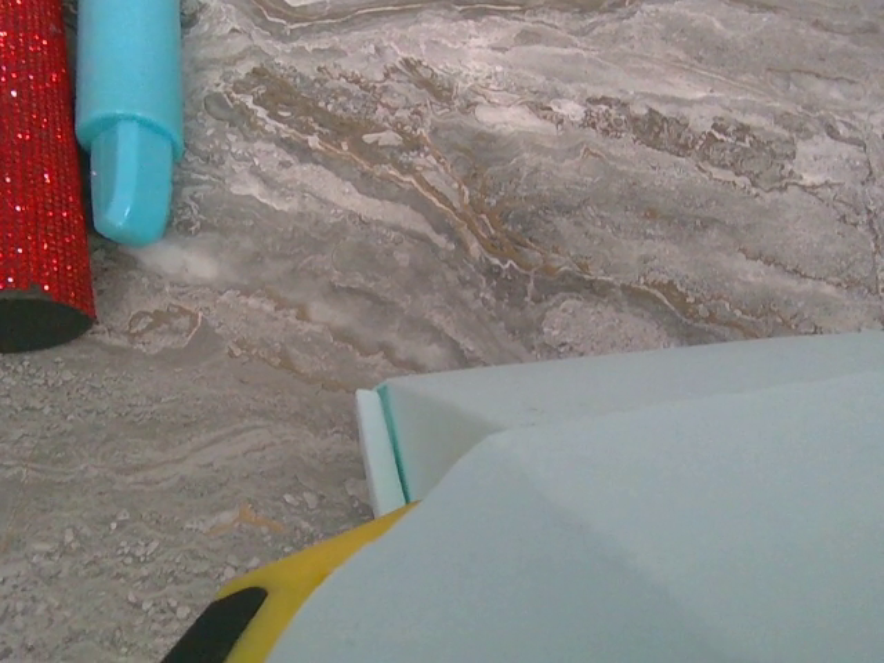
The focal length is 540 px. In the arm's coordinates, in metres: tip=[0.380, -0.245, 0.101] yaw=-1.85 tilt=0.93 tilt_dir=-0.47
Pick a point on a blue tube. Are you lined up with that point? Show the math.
Blue tube: at (131, 125)
Spot straight below the gripper: (392, 562)
Error right in the picture ~ -0.096 m
Error up in the picture ~ 0.128 m
Picture right, in the arm's axes = (cos(yaw), sin(yaw)) = (cos(-1.85), sin(-1.85)) = (-0.276, -0.961)
Picture up, in the arm's axes = (-sin(yaw), cos(yaw)) = (0.961, -0.276)
Move = error right * picture right + error up * picture up = -0.096 * (-0.276, -0.961) + 0.128 * (0.961, -0.276) = (0.150, 0.057) m
New position = tip + move = (0.380, -0.245) + (0.150, 0.057) = (0.530, -0.188) m
Length of the move = sqrt(0.150**2 + 0.057**2) = 0.160 m
Lined up (within 0.02 m)? 0.160 >= 0.02, so no
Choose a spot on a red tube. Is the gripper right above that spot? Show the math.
Red tube: at (42, 152)
Spot straight below the gripper: (392, 562)
Error right in the picture ~ -0.114 m
Error up in the picture ~ 0.109 m
Picture right, in the arm's axes = (cos(yaw), sin(yaw)) = (cos(-1.85), sin(-1.85)) = (-0.276, -0.961)
Picture up, in the arm's axes = (-sin(yaw), cos(yaw)) = (0.961, -0.276)
Move = error right * picture right + error up * picture up = -0.114 * (-0.276, -0.961) + 0.109 * (0.961, -0.276) = (0.136, 0.079) m
New position = tip + move = (0.380, -0.245) + (0.136, 0.079) = (0.516, -0.166) m
Length of the move = sqrt(0.136**2 + 0.079**2) = 0.157 m
Lined up (within 0.02 m)? 0.157 >= 0.02, so no
